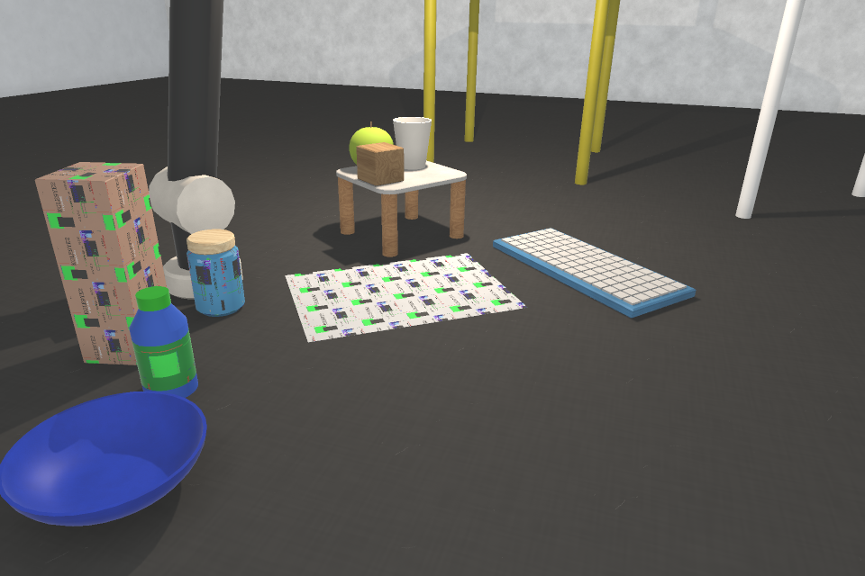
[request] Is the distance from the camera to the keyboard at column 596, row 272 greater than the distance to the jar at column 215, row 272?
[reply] yes
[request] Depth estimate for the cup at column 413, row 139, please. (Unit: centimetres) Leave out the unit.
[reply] 101.3
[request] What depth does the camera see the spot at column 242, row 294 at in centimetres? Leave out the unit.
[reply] 79.0
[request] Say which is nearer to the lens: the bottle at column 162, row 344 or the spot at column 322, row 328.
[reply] bottle at column 162, row 344
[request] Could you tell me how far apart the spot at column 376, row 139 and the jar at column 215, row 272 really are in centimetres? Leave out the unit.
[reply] 37.9
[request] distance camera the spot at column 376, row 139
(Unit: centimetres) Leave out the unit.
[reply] 99.1
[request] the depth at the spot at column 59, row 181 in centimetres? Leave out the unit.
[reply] 58.1
